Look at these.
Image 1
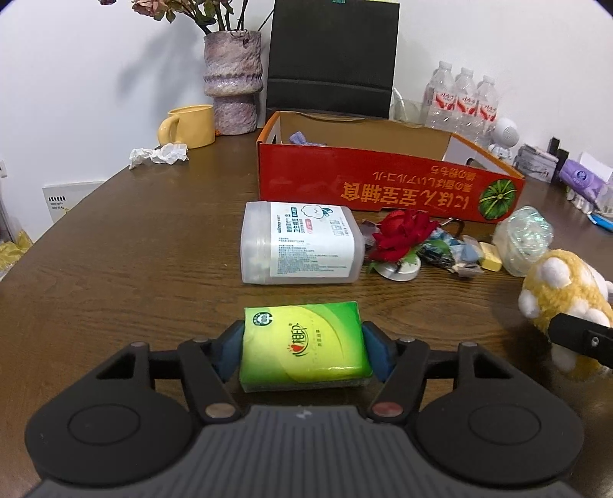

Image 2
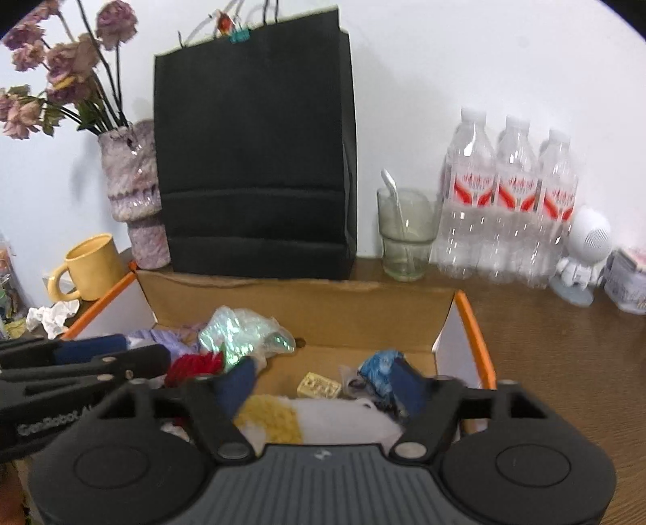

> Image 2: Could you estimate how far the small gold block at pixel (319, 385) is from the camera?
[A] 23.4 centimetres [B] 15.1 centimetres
A
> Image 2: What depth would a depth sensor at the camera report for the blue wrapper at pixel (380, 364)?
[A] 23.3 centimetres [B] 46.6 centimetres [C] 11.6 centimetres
A
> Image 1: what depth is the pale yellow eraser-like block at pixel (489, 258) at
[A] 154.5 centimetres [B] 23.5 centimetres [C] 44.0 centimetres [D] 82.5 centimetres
B
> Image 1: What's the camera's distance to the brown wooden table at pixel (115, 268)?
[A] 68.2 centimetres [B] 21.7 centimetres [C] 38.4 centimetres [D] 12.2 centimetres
B
